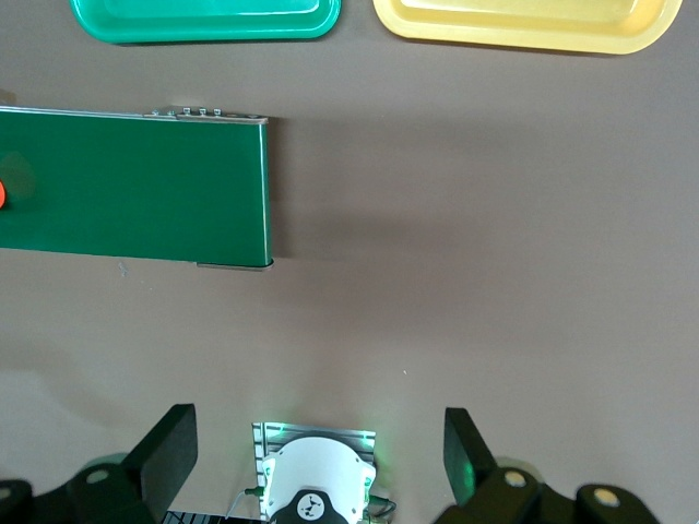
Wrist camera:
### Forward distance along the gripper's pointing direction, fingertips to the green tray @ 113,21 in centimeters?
roughly 28.1 centimeters

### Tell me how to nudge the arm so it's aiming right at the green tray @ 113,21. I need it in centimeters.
22.1 centimeters to the left / 26.7 centimeters up

